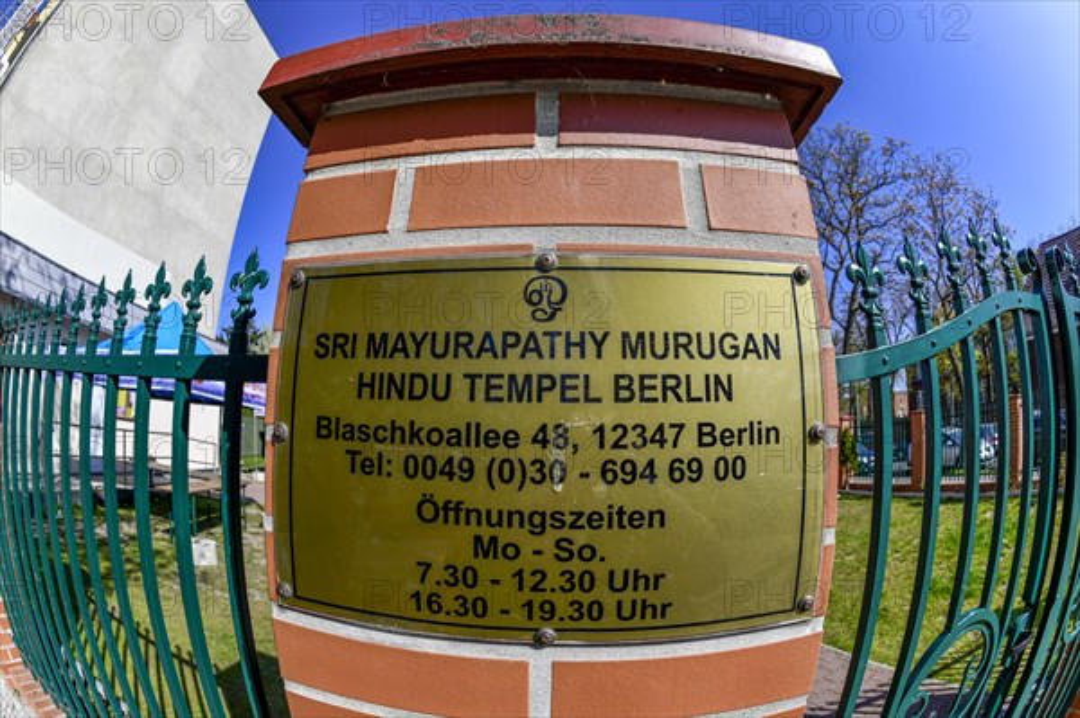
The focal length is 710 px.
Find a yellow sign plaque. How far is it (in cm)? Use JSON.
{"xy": [549, 445], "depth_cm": 61.7}
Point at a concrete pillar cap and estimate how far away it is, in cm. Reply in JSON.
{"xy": [557, 63], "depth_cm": 65.9}
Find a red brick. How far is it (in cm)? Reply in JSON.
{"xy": [549, 193], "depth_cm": 65.1}
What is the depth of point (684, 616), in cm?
63.3
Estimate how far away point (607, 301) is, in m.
0.63
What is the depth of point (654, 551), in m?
0.62
